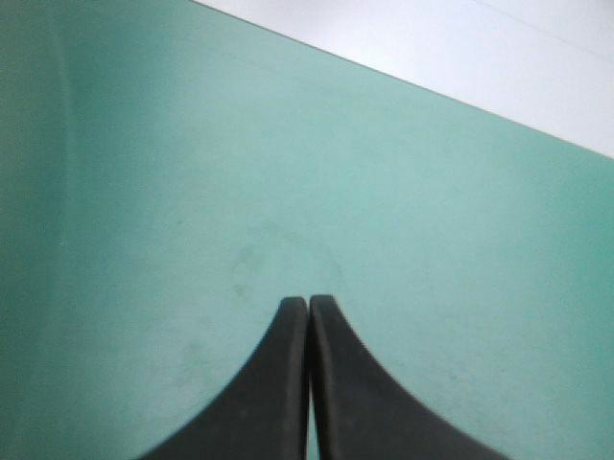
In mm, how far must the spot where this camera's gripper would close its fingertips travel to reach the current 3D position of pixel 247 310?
257

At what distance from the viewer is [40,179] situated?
34.9 cm

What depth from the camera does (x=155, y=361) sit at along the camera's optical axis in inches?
12.83

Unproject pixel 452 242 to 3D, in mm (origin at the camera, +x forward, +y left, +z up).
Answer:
(491, -154, -38)

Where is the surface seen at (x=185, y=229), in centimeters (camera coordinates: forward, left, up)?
(37.7, 9.3, -1.8)

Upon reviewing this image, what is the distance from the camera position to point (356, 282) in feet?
1.384

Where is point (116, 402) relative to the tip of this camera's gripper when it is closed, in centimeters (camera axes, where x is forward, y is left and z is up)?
(18.6, 12.1, -9.4)

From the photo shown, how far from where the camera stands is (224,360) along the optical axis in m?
0.345

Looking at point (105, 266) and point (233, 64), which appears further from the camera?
point (233, 64)

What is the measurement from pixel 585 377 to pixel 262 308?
0.349 m

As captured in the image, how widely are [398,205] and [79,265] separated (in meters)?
0.298

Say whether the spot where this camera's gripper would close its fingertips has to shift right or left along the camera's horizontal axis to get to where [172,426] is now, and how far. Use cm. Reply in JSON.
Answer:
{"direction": "left", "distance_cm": 8.7}

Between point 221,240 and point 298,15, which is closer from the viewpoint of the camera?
point 221,240

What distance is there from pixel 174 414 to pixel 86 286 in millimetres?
105

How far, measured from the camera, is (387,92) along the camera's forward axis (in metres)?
0.555

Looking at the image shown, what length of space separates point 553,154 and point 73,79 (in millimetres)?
575

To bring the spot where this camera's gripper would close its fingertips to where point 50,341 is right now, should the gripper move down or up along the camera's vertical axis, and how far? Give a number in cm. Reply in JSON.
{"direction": "down", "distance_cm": 5.5}

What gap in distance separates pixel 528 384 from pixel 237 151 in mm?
348

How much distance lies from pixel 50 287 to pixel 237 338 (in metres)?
0.133

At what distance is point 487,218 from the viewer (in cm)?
52.9

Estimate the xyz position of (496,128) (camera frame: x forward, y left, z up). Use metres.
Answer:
(0.611, -0.247, 0.100)

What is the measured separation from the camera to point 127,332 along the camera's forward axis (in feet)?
1.072

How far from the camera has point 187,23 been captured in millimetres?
475

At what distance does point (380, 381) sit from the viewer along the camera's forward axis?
7.8cm
